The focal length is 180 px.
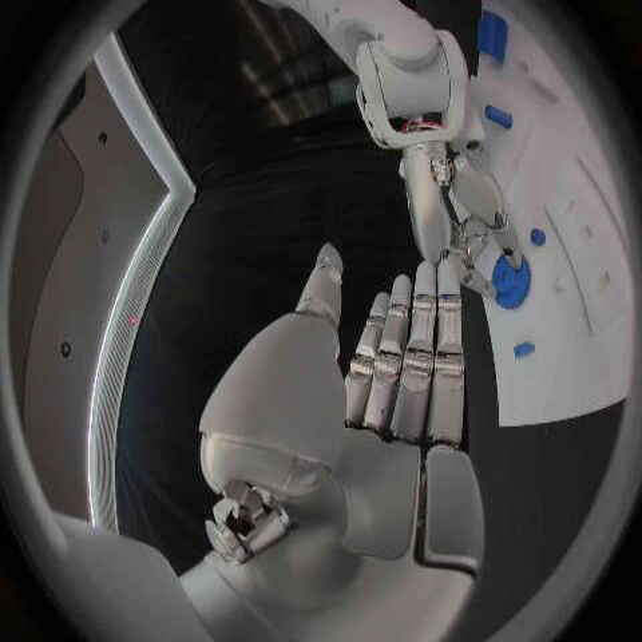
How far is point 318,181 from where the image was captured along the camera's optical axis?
1161mm

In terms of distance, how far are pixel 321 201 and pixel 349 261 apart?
44.9 centimetres

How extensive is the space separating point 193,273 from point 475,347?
1.37 metres

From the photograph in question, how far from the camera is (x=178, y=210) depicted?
4.034ft

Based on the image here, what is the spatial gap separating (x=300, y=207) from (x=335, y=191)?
0.804 ft

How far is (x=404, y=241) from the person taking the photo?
34.11 inches

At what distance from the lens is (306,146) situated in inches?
52.43

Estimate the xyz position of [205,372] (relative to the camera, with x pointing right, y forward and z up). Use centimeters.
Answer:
(-54.8, 72.8, -19.1)

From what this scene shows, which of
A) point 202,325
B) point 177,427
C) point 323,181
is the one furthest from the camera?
point 323,181

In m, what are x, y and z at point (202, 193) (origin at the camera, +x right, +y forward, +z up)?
(-1.238, 1.450, 1.038)

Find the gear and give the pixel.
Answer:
(512,280)

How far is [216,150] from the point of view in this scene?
1297 mm

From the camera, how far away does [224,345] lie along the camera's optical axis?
2.541 feet

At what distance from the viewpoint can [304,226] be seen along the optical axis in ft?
3.27

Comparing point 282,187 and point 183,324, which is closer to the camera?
point 183,324

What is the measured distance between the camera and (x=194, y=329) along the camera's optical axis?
0.82 metres

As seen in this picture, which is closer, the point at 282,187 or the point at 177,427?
the point at 177,427

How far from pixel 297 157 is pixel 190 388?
1599 mm
